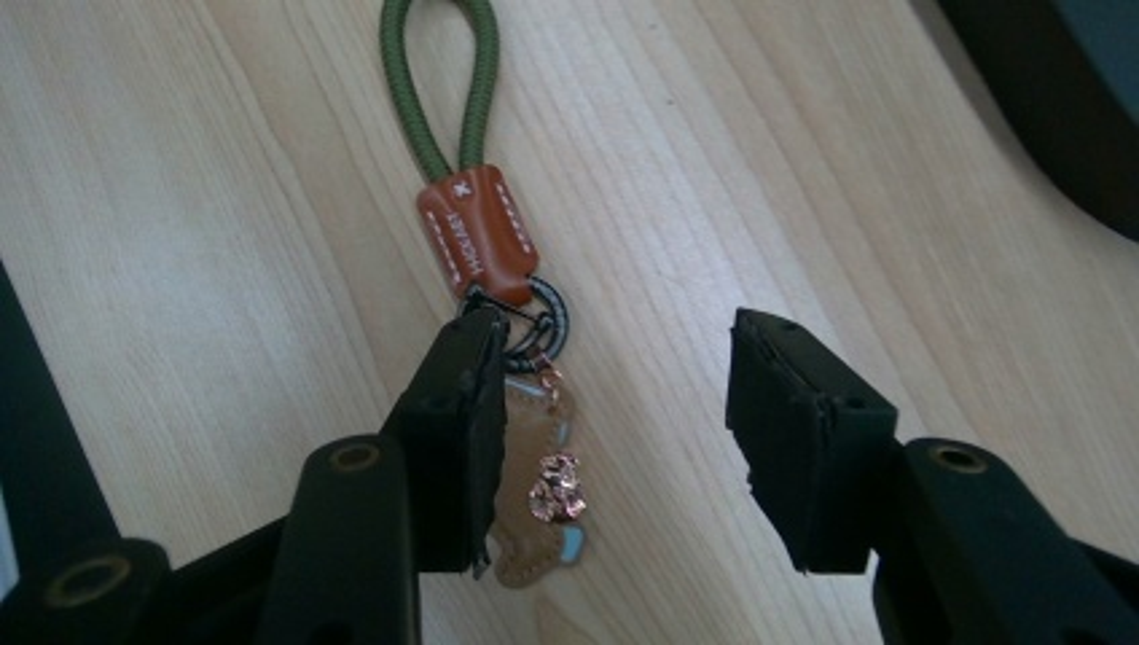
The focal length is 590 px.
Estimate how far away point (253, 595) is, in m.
0.06
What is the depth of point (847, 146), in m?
0.17
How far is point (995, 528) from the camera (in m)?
0.06
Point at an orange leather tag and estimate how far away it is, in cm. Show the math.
Location: (476, 232)
Opposite edges: (450, 175), (509, 302)
Apparent span = sqrt((509 - 450)^2 + (302 - 175)^2) = 140 px
Real span: about 3.8 cm
Distance from the camera = focal length * real span / apparent span = 590 * 3.8 / 140 = 16.0 cm
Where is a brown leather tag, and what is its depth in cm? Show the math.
Location: (533, 541)
Opposite edges: (526, 585), (535, 383)
Apparent span = sqrt((535 - 526)^2 + (585 - 383)^2) = 202 px
Real span: about 5.6 cm
Distance from the camera = focal length * real span / apparent span = 590 * 5.6 / 202 = 16.4 cm
